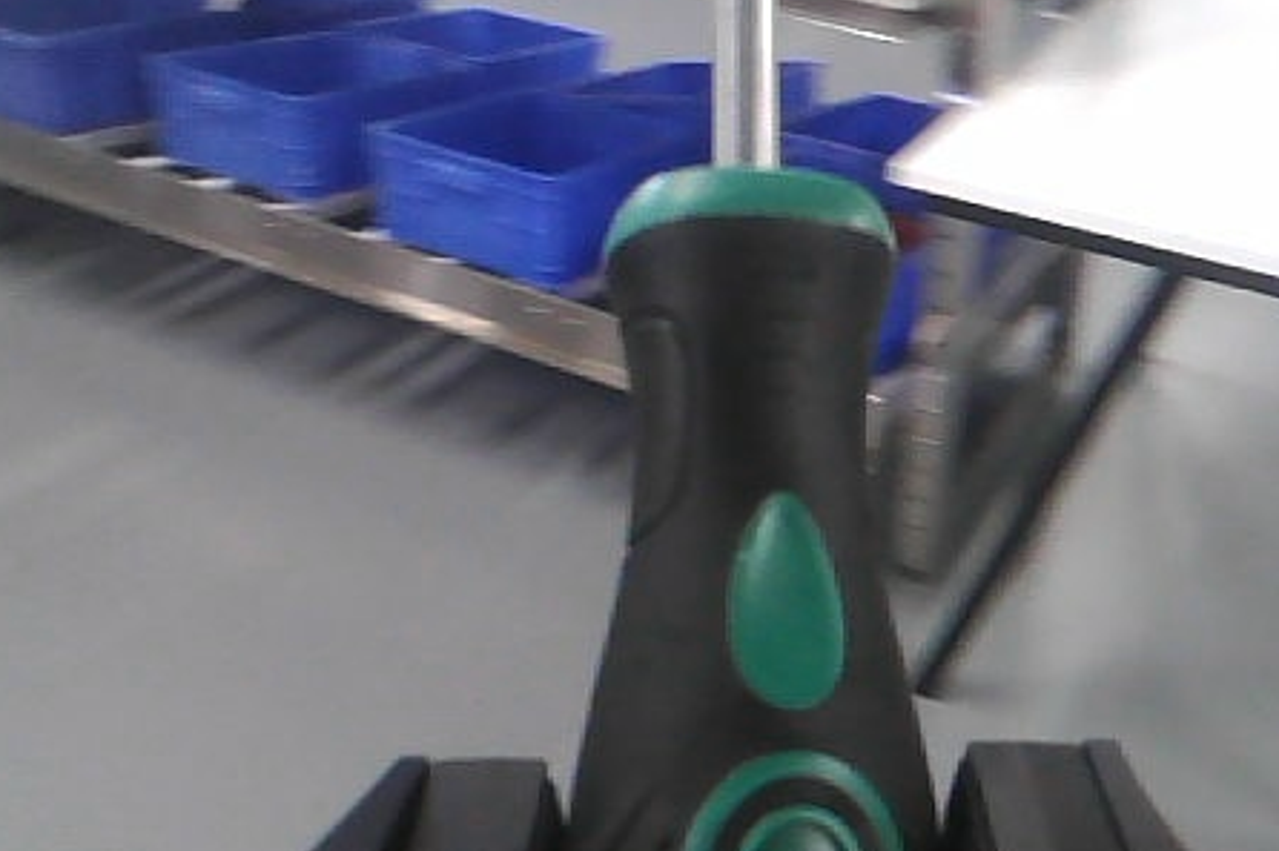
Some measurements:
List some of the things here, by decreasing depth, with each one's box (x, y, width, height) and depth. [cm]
1. blue plastic bin: [364, 9, 241, 83]; 262.2 cm
2. blue plastic bin: [579, 60, 244, 100]; 242.7 cm
3. blue plastic bin: [149, 32, 341, 169]; 200.1 cm
4. blue plastic bin: [370, 92, 318, 195]; 180.2 cm

